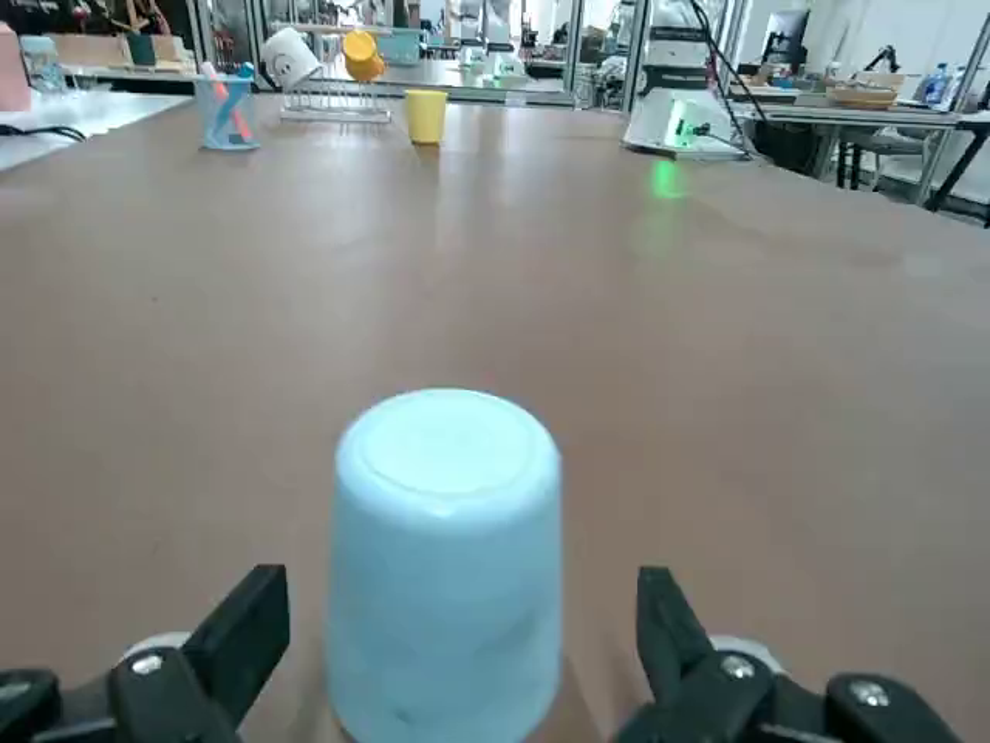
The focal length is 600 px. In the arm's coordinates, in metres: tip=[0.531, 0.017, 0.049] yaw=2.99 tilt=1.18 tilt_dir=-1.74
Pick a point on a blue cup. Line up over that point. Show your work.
Blue cup: pixel (449, 561)
Going straight down, the gripper lands at: (465, 574)
Error right in the picture ≈ -0.003 m
Error up in the picture ≈ -0.012 m, ignoring height (the point only appears above the landing spot because of the viewpoint)
Picture right, in the arm's axes = (cos(yaw), sin(yaw)) = (cos(2.99), sin(2.99)) = (-0.989, 0.151)
Picture up, in the arm's axes = (-sin(yaw), cos(yaw)) = (-0.151, -0.989)
Move = error right × picture right + error up × picture up = -0.003 × (-0.989, 0.151) + (-0.012) × (-0.151, -0.989) = (0.005, 0.011) m
New position = tip + move = (0.531, 0.017) + (0.005, 0.011) = (0.536, 0.028) m
Length of the move = √(0.005² + 0.011²) = 0.012 m
Already lined up (within 0.02 m)? 0.012 < 0.02, so yes
